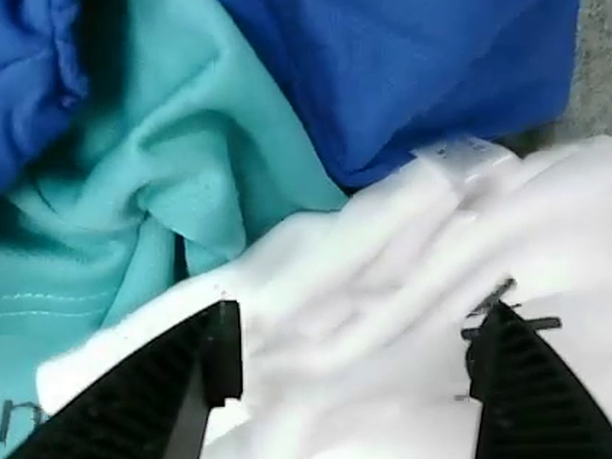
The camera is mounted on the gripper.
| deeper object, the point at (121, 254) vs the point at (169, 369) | the point at (121, 254) |
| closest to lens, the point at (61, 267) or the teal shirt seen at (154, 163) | the teal shirt seen at (154, 163) |
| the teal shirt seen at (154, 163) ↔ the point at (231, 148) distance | 0.7 inches |
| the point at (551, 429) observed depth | 3.7 inches |
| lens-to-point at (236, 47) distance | 4.3 inches |
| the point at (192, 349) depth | 4.4 inches |
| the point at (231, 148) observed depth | 4.8 inches |
